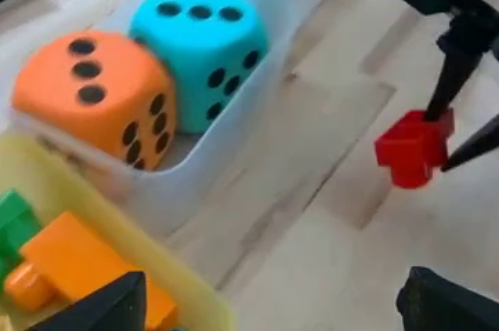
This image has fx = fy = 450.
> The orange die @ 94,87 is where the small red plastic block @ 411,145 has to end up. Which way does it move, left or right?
Left.
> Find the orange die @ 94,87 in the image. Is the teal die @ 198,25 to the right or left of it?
Right.
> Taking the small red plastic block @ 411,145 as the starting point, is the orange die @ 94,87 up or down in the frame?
Up.
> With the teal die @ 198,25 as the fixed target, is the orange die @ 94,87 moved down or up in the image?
Up.
